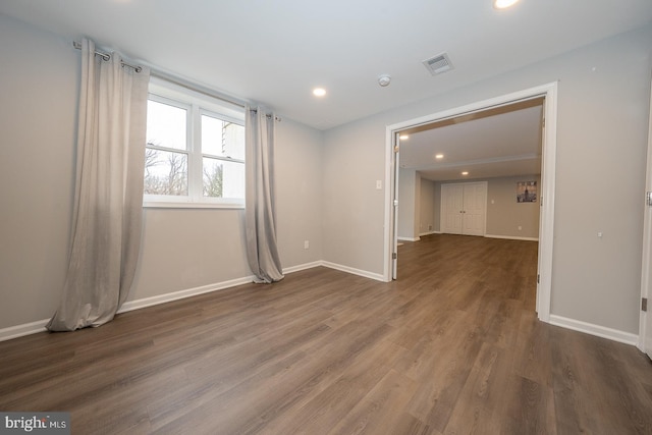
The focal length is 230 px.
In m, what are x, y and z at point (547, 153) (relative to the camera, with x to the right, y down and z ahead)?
(2.02, -0.58, 2.08)

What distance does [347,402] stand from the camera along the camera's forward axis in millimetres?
1228

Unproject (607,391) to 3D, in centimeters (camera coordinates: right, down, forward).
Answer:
(162, 100, 131)

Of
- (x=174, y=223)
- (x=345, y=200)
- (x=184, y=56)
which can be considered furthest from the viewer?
(x=345, y=200)

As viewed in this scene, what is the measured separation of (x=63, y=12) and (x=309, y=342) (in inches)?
122

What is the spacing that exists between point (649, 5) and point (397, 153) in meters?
2.16

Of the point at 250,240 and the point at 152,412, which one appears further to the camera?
the point at 250,240

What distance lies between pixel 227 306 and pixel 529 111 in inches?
186

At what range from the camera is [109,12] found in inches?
66.7

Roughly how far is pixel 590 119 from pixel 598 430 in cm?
221

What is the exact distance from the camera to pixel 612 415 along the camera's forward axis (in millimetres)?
1160

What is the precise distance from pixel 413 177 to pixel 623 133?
592 cm

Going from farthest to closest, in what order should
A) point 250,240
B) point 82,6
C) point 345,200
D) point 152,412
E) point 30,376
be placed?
point 345,200, point 250,240, point 82,6, point 30,376, point 152,412

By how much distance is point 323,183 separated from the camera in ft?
13.6

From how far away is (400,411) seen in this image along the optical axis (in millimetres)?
1178

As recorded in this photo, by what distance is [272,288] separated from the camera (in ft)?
9.81

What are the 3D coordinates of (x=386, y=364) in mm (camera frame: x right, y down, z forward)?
(411, 996, 1549)

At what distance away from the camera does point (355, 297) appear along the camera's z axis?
2.69 meters

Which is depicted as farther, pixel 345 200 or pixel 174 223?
pixel 345 200

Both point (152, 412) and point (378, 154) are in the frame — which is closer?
point (152, 412)

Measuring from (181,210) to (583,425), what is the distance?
345 cm

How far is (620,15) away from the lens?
5.36 ft

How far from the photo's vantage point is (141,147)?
2.24 metres
